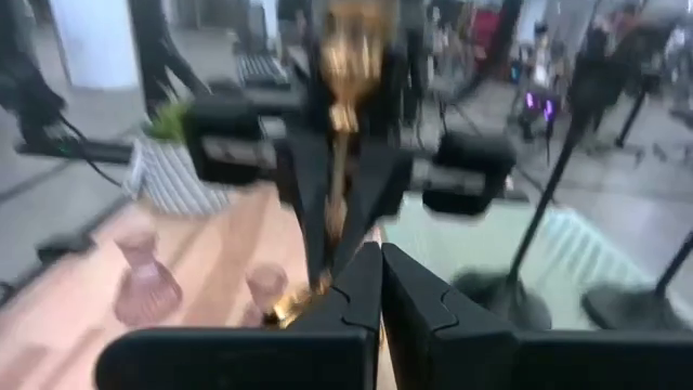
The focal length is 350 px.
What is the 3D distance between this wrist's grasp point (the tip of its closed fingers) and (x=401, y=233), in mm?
496

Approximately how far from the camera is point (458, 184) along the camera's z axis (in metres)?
0.21

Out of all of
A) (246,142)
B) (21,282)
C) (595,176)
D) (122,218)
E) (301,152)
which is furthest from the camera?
(595,176)

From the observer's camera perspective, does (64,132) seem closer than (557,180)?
No

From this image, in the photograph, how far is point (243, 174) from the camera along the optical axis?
224mm

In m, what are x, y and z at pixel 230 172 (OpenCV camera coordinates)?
(-0.074, -0.015, 0.224)

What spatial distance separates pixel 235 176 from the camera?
0.738 feet

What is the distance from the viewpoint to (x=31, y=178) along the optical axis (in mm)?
2228

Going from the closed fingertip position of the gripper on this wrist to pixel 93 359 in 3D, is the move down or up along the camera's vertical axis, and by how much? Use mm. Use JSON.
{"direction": "down", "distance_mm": 137}

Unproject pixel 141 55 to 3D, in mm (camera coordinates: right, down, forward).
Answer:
(-345, -236, 587)

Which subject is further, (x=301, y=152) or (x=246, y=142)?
(x=246, y=142)

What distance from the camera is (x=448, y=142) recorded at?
19.2cm

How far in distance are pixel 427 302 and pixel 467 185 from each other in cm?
15.3

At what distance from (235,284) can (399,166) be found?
12.91 inches

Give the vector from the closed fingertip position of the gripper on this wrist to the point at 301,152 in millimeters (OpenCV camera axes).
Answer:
(-34, -42, 78)

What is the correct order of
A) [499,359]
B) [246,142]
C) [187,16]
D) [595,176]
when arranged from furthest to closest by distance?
[187,16]
[595,176]
[246,142]
[499,359]

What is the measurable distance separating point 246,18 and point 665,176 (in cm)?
486.5

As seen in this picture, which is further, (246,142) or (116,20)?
(116,20)

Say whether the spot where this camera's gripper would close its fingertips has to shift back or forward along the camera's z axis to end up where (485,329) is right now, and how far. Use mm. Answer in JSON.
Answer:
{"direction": "back", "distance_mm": 52}

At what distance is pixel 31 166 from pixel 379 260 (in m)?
3.15

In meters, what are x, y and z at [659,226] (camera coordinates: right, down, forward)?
(2.290, 0.224, 2.548)

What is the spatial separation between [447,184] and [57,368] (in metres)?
0.38

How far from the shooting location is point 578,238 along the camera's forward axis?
346 millimetres

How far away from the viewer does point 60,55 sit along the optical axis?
3725mm

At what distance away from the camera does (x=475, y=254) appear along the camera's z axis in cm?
56.3

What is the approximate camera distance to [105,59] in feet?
11.53

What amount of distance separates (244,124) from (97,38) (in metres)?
4.29
